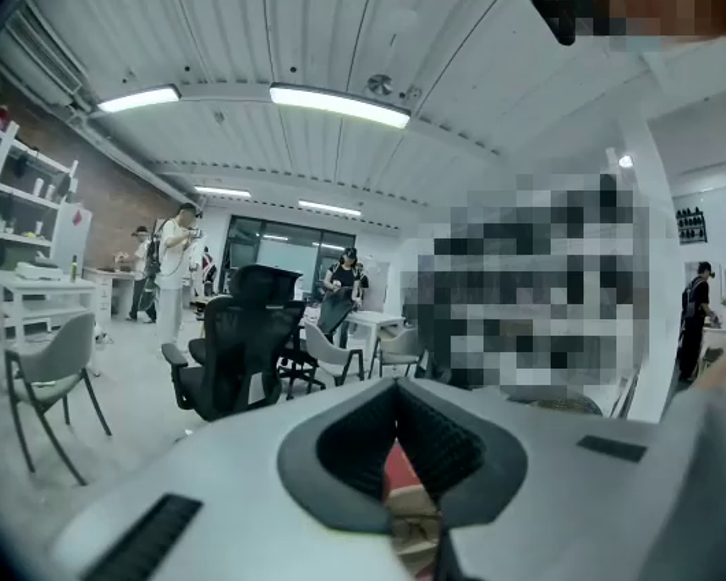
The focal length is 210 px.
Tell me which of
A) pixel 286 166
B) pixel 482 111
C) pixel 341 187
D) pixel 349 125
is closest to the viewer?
pixel 482 111

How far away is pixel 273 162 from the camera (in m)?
2.92

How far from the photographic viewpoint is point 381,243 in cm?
480.9

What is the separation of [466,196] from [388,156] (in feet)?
4.68

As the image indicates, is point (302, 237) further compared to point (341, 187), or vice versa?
point (302, 237)

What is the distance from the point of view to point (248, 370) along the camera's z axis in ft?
2.94

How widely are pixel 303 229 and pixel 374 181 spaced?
216.6 centimetres

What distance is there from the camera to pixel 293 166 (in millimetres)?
3011

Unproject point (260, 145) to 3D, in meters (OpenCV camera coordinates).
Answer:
(-1.533, -2.047, 2.482)

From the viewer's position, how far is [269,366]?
1037 mm

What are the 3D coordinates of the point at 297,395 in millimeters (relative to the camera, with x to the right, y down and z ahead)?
(-621, 981, 1826)

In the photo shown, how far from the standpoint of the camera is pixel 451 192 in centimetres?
303.2

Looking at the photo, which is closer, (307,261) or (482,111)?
(482,111)

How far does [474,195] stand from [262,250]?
14.742 feet

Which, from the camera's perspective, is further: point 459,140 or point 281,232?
point 281,232

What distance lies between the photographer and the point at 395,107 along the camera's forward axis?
51.20 inches

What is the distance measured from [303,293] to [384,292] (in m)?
1.91

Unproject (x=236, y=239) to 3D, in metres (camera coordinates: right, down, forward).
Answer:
(-3.062, -1.186, 4.559)

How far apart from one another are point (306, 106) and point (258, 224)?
381.7 cm

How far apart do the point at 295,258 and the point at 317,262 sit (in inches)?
20.20

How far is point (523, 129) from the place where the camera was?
4.450ft

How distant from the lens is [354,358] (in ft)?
4.96

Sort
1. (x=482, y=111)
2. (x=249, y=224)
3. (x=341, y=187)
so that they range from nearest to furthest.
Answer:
(x=482, y=111)
(x=341, y=187)
(x=249, y=224)
